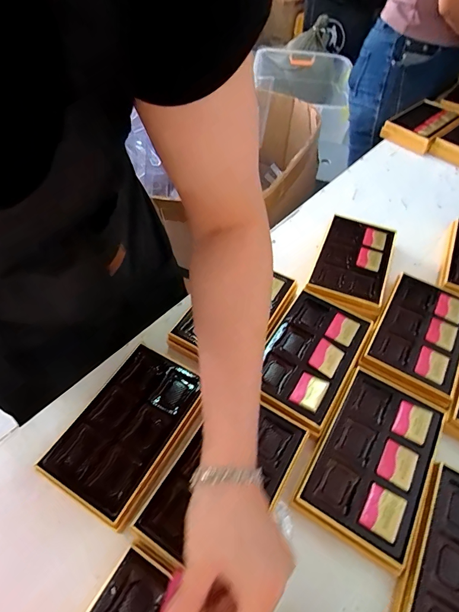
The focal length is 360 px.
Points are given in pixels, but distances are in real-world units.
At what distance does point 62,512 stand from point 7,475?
3.06 inches

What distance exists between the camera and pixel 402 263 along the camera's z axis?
578mm

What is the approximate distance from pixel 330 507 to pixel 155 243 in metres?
0.406

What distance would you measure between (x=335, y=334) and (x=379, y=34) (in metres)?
0.898

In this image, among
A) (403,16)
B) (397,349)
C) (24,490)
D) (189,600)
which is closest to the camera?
(189,600)

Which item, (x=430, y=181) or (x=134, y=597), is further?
(x=430, y=181)

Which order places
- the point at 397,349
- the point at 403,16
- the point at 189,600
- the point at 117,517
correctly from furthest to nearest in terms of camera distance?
the point at 403,16
the point at 397,349
the point at 117,517
the point at 189,600

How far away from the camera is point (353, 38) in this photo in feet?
7.401

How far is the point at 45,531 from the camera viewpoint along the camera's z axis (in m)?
0.345

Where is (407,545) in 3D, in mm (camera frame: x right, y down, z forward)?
(155, 210, 318)

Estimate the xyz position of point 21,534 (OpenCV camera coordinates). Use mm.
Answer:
(-197, 216, 344)

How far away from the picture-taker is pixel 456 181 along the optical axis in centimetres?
71.7

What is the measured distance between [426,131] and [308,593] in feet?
2.912

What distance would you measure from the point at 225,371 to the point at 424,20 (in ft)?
3.270

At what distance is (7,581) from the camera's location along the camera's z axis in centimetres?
32.4

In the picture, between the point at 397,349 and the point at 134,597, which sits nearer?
the point at 134,597

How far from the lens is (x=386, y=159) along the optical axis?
0.779 m

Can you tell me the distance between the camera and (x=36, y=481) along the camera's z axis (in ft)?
1.226

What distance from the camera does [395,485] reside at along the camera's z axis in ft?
1.133

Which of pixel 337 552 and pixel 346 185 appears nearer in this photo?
pixel 337 552

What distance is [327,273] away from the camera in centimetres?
52.4

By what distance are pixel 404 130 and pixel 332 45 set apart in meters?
2.066

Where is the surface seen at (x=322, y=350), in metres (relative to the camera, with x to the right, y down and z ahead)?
(0.111, 0.053, 0.433)
